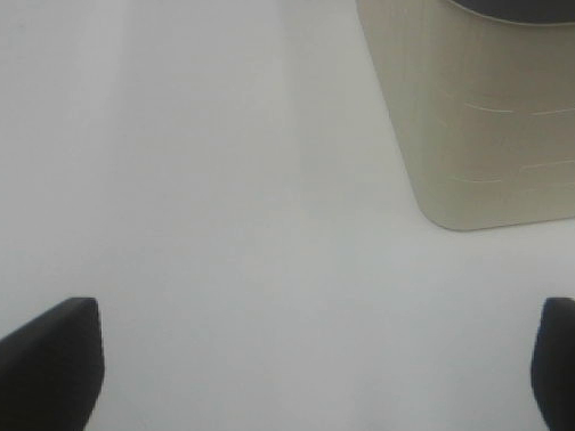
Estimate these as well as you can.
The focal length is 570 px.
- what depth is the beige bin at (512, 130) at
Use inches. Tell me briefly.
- About 12.9 inches from the camera.
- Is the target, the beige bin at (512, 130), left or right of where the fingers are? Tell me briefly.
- Right, no doubt.
